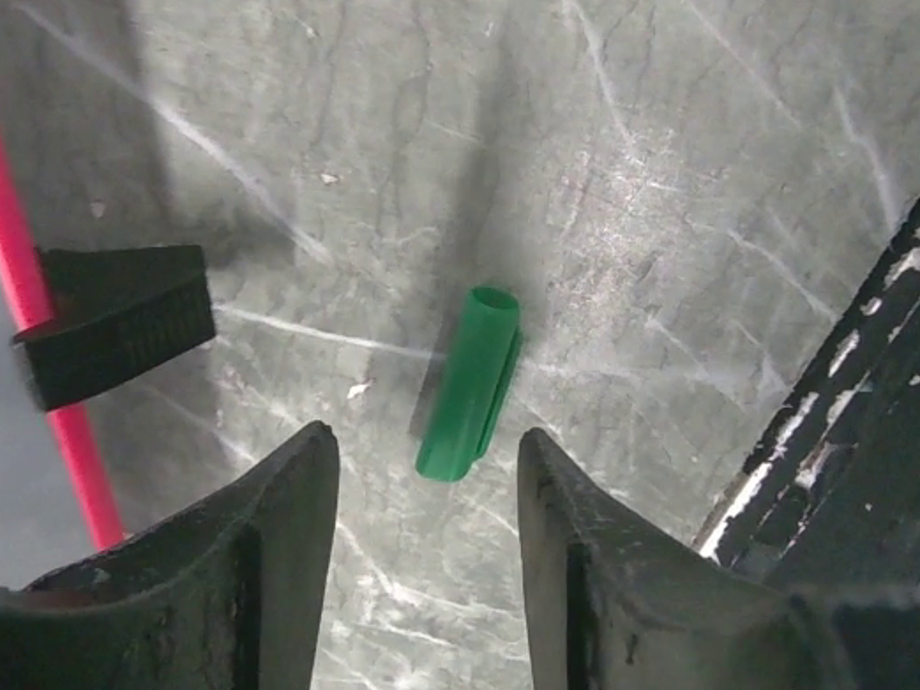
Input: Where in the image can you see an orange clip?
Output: This image doesn't seem to have an orange clip in it.
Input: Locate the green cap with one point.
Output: column 472, row 382
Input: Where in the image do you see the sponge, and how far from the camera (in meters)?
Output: This image doesn't seem to have a sponge in it.
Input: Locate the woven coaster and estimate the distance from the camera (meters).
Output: This image doesn't seem to have a woven coaster in it.
